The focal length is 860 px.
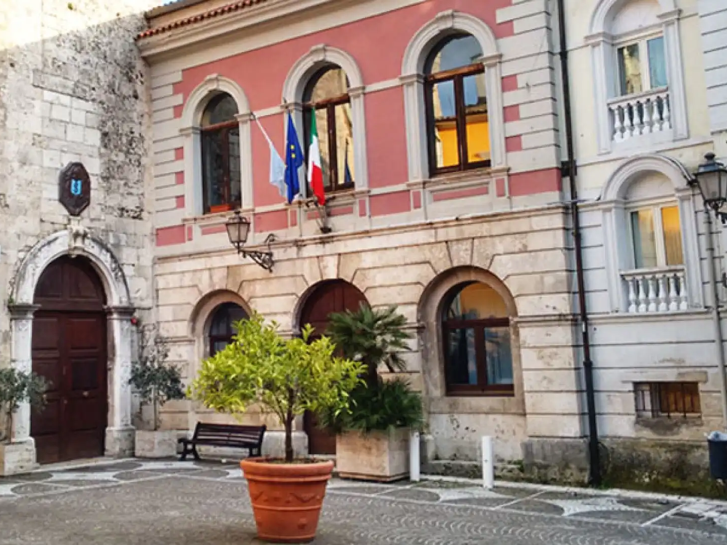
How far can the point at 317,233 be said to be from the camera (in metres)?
13.9

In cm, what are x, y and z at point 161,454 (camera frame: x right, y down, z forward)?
(-342, 309, 1462)

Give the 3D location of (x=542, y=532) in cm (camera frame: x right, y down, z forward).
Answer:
(179, 260, 857)

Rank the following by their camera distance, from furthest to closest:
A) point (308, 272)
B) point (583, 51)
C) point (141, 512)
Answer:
point (308, 272) > point (583, 51) > point (141, 512)

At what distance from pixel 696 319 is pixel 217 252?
801 cm

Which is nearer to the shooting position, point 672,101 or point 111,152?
point 672,101

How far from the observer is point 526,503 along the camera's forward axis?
10.1m

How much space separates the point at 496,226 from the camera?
12.0 m

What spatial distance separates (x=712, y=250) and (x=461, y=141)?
399cm

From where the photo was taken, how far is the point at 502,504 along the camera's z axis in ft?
33.2

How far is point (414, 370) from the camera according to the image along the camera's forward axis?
12646 mm

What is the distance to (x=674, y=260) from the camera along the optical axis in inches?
437

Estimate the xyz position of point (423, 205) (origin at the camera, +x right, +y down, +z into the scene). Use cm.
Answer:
(90, -100, 1278)

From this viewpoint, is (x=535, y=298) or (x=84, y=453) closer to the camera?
(x=535, y=298)

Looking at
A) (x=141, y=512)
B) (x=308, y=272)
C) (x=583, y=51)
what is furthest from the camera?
(x=308, y=272)

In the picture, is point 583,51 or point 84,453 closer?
point 583,51

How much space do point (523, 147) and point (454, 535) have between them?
573 centimetres

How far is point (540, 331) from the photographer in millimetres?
11612

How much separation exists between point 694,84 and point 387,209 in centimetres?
472

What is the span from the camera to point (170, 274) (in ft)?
51.2

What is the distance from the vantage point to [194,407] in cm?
1513

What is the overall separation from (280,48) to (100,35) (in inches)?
133

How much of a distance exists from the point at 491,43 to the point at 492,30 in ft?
0.63
